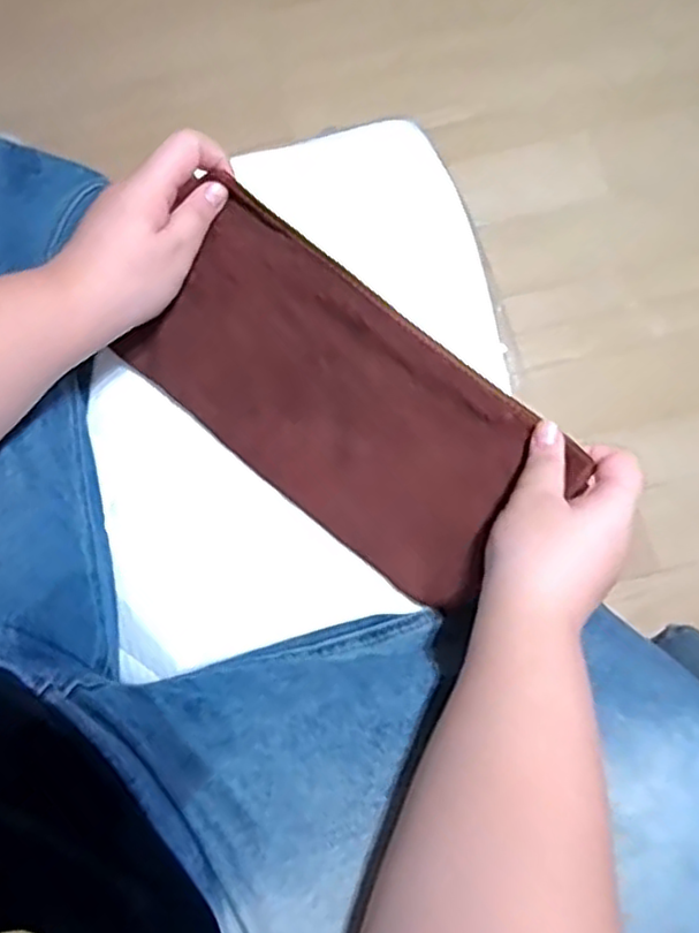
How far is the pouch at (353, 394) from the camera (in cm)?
49.6
